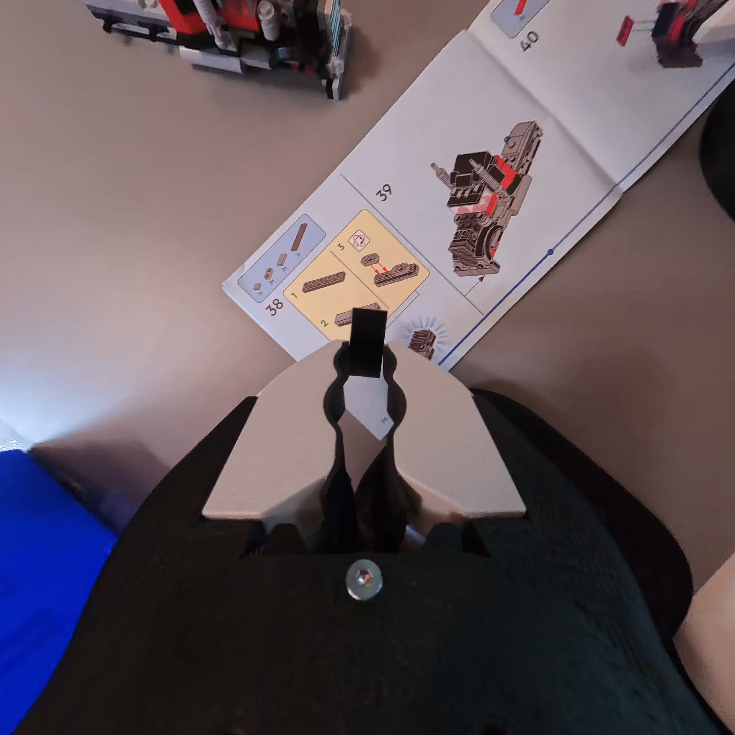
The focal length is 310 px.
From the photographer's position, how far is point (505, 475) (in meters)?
0.070

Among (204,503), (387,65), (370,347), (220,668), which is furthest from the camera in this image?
(387,65)

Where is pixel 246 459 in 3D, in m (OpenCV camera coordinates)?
(-0.029, 0.022, 0.075)

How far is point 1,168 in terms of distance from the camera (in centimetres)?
17.3

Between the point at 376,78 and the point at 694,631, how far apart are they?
373 mm

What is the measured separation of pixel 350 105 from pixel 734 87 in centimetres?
21.0

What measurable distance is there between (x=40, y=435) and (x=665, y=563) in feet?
1.154

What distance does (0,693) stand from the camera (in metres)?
0.099

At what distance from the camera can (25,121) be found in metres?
0.172

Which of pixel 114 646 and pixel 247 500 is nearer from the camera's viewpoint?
pixel 114 646

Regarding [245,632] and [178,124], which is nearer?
[245,632]

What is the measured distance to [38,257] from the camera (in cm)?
17.5

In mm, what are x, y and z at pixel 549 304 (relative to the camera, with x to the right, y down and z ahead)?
(105, -36, 178)

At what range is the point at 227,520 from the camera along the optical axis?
0.204 feet

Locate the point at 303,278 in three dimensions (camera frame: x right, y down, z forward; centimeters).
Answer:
(-3.7, -5.1, 17.6)

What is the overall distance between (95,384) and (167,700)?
0.194 m

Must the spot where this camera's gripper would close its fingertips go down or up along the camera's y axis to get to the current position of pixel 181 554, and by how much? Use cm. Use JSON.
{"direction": "down", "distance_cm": 4.4}

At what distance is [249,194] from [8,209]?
0.444ft

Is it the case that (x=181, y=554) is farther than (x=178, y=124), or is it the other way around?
(x=178, y=124)

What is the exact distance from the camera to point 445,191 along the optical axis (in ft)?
0.572

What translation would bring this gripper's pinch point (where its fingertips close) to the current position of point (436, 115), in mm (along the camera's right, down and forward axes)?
(39, -131, 29)

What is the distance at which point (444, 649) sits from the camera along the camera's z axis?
42 mm

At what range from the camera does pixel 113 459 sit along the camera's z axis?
0.179m

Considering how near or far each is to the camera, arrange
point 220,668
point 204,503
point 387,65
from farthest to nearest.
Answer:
point 387,65
point 204,503
point 220,668

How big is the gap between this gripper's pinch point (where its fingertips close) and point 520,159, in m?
0.141

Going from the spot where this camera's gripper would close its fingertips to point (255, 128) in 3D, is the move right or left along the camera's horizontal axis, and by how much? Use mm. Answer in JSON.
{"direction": "left", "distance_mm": 62}

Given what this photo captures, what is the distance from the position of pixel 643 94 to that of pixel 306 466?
263mm
